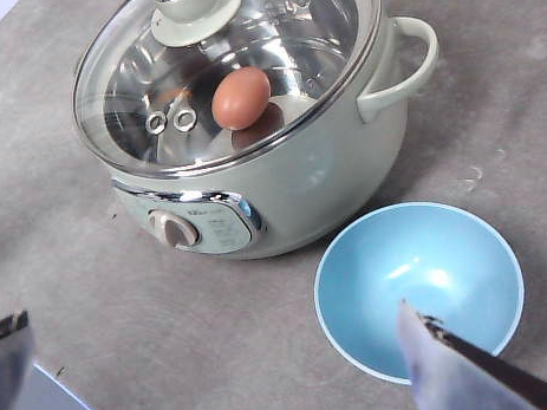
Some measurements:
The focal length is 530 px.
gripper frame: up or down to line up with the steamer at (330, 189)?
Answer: The gripper should go down.
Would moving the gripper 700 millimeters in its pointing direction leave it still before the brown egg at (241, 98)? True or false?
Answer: False.
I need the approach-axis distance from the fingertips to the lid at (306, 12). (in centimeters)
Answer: 34.4 centimeters along the approach axis.
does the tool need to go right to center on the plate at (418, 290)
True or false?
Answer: True.
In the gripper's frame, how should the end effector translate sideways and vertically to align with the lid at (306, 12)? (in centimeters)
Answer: Aligning the claw with the lid at (306, 12) in the tool frame takes 6.9 centimeters to the right and 7.5 centimeters up.
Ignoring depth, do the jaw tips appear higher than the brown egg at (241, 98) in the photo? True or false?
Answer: False.
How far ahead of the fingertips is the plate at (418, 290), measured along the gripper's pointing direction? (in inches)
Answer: Approximately 8.3 inches.
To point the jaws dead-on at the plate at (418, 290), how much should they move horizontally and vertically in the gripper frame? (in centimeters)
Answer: It's 13.7 centimeters to the right and 10.4 centimeters down.
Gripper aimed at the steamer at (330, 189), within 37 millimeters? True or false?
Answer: False.
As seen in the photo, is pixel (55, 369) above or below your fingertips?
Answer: Pixel (55, 369) appears below the fingertips in the photo.
